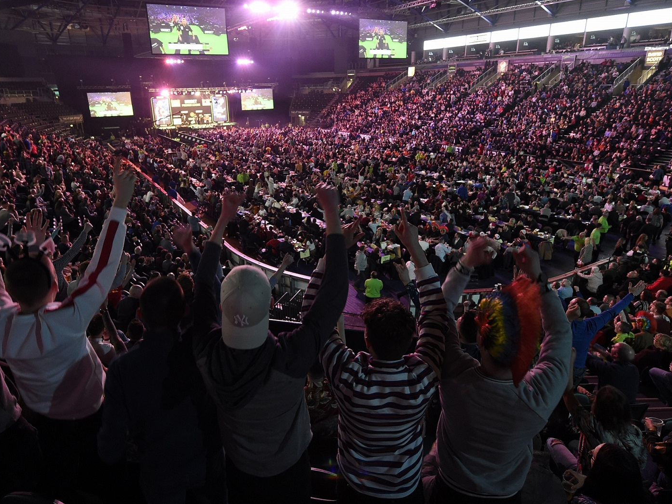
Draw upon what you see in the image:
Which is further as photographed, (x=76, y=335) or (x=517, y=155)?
(x=517, y=155)

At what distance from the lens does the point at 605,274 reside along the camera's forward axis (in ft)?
25.2

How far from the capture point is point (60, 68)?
98.4 ft

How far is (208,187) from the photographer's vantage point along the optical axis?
50.3 ft

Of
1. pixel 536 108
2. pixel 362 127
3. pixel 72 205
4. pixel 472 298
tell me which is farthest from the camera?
pixel 362 127

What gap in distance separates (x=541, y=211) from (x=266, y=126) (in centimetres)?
2948

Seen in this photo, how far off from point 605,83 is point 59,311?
89.3 ft

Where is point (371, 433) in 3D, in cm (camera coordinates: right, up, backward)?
(13, -66, -158)

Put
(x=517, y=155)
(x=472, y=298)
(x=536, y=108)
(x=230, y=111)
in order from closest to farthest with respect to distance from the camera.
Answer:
(x=472, y=298), (x=517, y=155), (x=536, y=108), (x=230, y=111)

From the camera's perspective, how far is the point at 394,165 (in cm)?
1863

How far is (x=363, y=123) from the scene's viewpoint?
3169 centimetres

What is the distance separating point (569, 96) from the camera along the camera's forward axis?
74.2 ft

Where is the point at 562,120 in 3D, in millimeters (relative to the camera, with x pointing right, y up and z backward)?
(11056, 6433, -20891)

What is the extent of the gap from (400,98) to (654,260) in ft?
89.6

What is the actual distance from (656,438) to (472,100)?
2819cm

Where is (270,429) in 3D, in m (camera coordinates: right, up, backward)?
(-0.23, -0.62, -1.53)

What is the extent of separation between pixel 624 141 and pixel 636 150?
3.32 ft

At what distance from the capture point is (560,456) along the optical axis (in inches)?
94.2

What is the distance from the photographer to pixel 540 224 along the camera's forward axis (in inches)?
459

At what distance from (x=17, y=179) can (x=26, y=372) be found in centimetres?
1040

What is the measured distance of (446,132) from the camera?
24.7m

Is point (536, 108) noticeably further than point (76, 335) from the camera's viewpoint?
Yes

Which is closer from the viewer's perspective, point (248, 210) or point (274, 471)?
point (274, 471)
